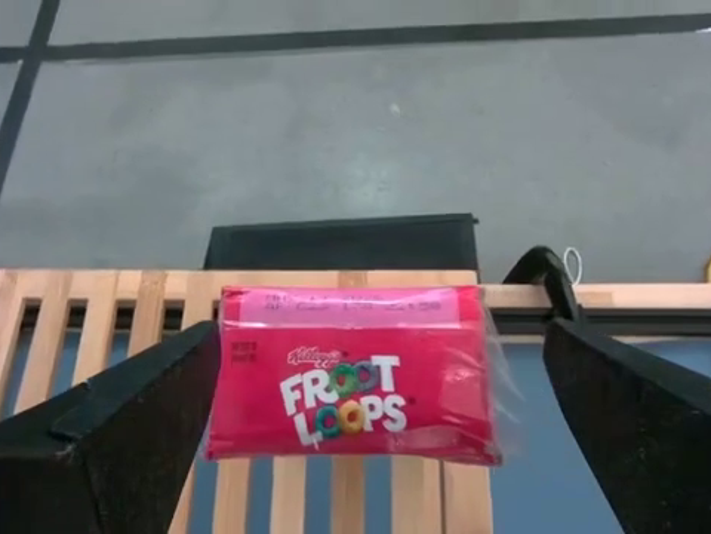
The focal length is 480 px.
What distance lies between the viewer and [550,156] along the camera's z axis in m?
1.39

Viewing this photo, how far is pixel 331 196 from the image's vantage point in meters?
1.40

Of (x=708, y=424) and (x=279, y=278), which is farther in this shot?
(x=279, y=278)

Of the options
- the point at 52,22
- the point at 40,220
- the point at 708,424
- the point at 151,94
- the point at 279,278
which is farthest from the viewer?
the point at 52,22

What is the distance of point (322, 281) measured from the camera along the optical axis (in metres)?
0.26

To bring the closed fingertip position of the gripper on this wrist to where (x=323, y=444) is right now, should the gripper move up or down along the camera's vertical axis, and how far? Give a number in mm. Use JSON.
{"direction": "down", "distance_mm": 26}

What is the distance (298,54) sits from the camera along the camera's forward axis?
1591mm

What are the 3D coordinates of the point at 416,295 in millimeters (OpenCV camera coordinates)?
(16, 7, 123)

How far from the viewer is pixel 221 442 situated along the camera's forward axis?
0.394ft

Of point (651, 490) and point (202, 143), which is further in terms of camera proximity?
point (202, 143)

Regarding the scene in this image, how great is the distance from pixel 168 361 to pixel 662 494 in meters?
0.08

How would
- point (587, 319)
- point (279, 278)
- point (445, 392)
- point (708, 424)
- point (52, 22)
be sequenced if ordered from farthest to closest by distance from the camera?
point (52, 22), point (587, 319), point (279, 278), point (445, 392), point (708, 424)

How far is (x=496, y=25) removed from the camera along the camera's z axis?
1.57 metres

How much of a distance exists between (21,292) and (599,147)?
1480 millimetres

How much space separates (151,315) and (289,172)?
1.22 metres

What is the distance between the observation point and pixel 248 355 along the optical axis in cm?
12.2

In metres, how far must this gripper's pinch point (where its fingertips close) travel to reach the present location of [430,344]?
0.01

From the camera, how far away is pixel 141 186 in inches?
57.35

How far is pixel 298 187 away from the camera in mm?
1415

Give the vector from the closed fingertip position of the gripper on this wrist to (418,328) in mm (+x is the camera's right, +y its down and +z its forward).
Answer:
(7, -2, 10)

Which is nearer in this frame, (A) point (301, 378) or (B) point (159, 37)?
(A) point (301, 378)

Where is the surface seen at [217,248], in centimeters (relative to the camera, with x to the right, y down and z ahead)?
(-26.7, -3.6, 92.7)

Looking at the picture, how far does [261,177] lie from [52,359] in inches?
48.52

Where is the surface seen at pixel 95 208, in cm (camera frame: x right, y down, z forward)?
(-78.7, -17.7, 144.1)

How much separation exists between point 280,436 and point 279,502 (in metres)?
0.12

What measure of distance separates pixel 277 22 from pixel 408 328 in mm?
1773

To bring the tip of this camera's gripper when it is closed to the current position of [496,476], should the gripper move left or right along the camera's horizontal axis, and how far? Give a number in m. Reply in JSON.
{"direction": "right", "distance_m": 0.100}
